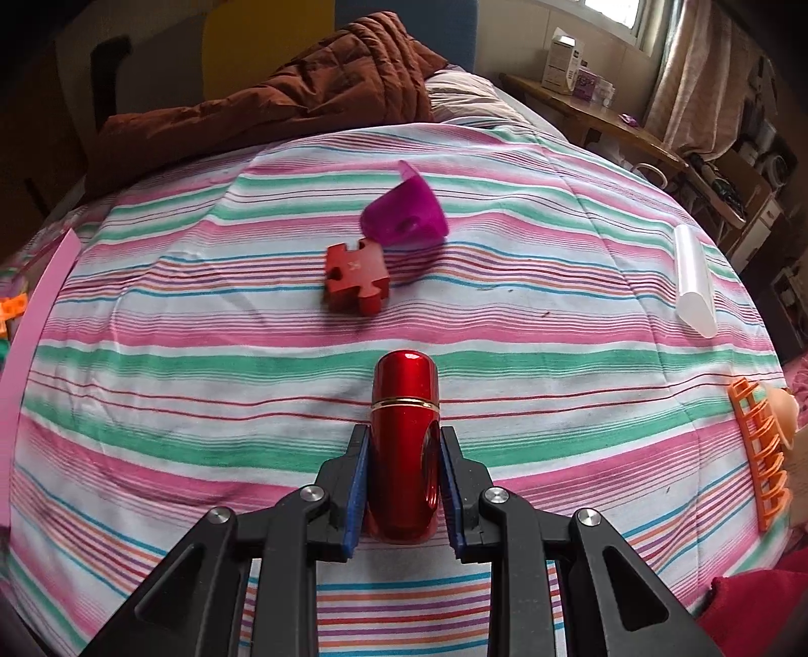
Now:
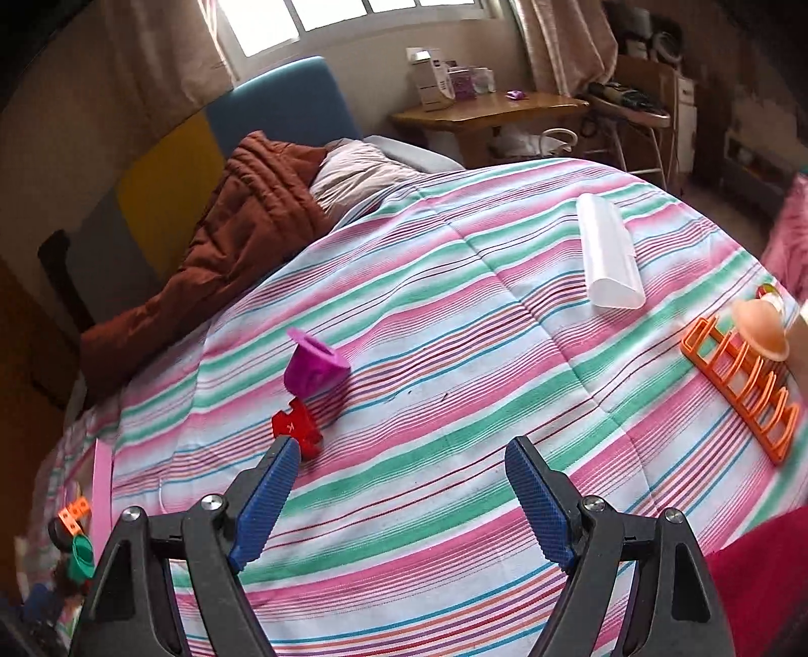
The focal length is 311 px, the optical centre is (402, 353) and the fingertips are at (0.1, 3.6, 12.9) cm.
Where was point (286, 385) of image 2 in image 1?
[362, 221]
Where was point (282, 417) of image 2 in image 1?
[342, 252]
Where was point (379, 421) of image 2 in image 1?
[469, 305]
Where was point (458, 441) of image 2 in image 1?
[555, 365]
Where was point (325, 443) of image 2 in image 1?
[391, 304]
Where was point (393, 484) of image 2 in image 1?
[473, 384]
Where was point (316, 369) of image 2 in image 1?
[416, 217]
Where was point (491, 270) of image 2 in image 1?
[597, 232]
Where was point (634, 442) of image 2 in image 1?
[699, 443]
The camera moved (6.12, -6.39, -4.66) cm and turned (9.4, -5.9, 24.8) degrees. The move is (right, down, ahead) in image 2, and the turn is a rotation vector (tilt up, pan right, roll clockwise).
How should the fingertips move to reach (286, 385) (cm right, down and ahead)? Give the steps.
Same point in image 1: (362, 221)
Lens distortion: too large to triangulate
Estimated depth ≈ 23.2 cm
Right of the camera ≈ -9.1 cm
Down from the camera ≈ 2.5 cm
Offset = (right, down, depth) - fingertips = (-9.1, 2.5, 23.2) - (0.1, 3.6, 12.9) = (-9.2, -1.1, 10.3) cm
Between the fingers? no
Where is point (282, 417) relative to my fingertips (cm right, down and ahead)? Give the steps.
Same point in image 1: (342, 252)
Lens distortion: too large to triangulate
Estimated depth ≈ 22.2 cm
Right of the camera ≈ -9.1 cm
Down from the camera ≈ 4.9 cm
Offset = (right, down, depth) - fingertips = (-9.1, 4.9, 22.2) - (0.1, 3.6, 12.9) = (-9.2, 1.3, 9.3) cm
Between the fingers? no
